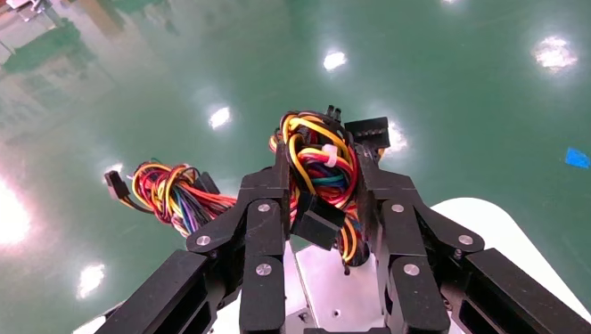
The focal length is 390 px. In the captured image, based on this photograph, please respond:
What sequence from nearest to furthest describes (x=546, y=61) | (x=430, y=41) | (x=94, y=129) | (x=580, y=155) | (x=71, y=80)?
(x=580, y=155), (x=546, y=61), (x=430, y=41), (x=94, y=129), (x=71, y=80)

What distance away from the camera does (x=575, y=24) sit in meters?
1.544

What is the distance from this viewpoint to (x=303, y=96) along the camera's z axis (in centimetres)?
185.4

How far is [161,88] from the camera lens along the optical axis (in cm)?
240.0

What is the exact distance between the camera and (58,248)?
1.755 meters

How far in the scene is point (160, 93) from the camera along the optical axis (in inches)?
92.71

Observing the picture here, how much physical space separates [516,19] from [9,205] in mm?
2734

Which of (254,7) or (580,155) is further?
(254,7)

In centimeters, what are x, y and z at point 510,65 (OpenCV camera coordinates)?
(85.3, -40.4, 152.4)

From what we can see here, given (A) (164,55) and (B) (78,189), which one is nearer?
(B) (78,189)

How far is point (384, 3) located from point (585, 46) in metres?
1.029

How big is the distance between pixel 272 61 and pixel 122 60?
4.634ft

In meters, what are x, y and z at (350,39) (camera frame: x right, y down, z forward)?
(0.290, -0.671, 2.027)

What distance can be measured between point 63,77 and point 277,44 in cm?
194.8

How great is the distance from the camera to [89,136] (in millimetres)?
2310

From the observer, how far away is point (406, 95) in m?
1.614

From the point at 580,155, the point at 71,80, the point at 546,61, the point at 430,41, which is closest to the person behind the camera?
the point at 580,155

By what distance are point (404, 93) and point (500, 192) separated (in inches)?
23.99

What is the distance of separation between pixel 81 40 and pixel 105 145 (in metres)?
1.919

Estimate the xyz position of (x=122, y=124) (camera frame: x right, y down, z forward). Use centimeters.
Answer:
(-102.1, -25.3, 228.2)

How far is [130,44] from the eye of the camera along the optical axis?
120.06 inches

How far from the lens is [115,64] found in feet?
9.467

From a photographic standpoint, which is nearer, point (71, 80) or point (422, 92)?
point (422, 92)
